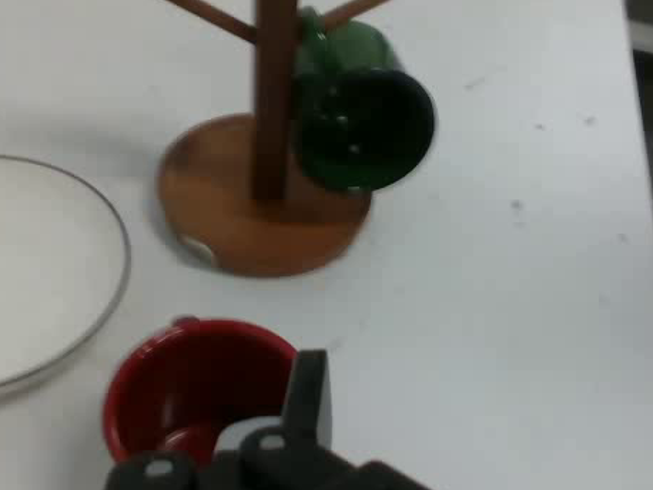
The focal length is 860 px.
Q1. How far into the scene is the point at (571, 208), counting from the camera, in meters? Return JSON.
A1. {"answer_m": 0.642}

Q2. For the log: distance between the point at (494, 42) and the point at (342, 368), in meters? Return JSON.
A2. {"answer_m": 0.410}

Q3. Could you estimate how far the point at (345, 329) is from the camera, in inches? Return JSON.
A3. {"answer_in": 21.1}

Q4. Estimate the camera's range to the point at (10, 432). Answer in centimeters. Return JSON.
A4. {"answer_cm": 46.9}

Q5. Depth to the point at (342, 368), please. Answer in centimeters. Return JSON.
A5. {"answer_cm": 51.3}

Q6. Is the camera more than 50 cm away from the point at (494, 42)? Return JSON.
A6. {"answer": true}

